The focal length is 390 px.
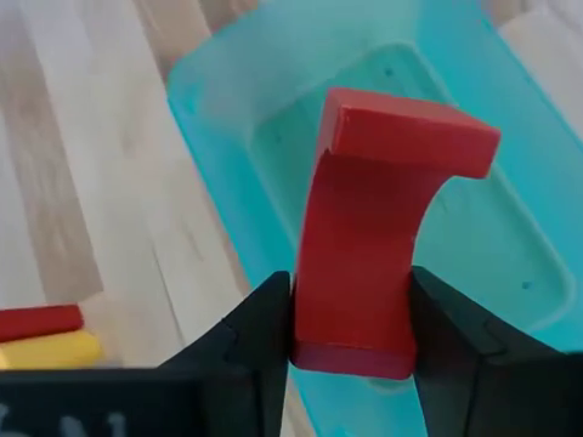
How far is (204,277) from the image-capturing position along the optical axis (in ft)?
0.760

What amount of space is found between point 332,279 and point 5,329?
0.655ft

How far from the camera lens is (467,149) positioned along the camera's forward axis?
2.87 inches

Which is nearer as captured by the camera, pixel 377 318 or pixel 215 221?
pixel 377 318

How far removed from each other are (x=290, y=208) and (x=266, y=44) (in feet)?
0.278

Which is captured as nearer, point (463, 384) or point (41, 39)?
point (463, 384)

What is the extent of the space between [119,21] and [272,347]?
290 mm

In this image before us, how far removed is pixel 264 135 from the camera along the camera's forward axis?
232mm

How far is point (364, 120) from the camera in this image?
7.2 centimetres

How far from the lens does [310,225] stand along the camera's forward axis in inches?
3.59

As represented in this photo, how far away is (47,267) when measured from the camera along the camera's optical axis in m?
0.270

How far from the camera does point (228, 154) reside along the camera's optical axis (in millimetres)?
211

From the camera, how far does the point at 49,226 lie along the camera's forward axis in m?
0.275

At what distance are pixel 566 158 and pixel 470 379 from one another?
165mm

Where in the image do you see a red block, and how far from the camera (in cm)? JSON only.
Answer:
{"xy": [375, 225], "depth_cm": 9.0}

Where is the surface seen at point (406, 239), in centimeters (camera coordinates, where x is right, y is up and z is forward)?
(2.7, -0.5, 9.1)

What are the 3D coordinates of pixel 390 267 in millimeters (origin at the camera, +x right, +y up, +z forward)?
(23, -12, 92)

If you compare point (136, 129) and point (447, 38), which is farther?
point (136, 129)
